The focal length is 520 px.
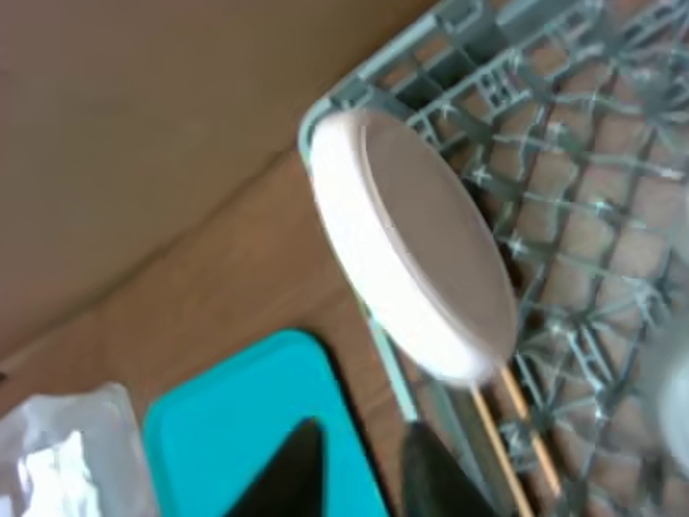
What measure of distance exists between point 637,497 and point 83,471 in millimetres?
666

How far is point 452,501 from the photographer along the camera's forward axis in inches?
2.46

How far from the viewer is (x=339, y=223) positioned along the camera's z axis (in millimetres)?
244

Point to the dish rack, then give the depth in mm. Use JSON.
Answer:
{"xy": [575, 116], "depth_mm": 375}

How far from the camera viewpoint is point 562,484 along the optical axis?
357 millimetres

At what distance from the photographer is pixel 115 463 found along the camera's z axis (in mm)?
682

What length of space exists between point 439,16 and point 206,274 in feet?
1.286

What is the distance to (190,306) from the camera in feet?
2.036

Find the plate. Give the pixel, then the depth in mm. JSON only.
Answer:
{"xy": [412, 245], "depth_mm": 250}

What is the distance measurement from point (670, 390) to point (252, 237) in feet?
1.377

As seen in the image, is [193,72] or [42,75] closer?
[42,75]

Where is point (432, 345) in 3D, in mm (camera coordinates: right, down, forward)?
(43, 43, 252)

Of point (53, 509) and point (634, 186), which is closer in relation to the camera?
point (634, 186)

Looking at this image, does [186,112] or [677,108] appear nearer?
[677,108]

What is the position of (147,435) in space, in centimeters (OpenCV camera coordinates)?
(-23.6, 21.2, 62.4)

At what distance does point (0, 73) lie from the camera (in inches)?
13.03

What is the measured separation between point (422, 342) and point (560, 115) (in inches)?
9.27

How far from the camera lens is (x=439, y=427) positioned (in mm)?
357

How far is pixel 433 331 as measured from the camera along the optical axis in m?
0.249
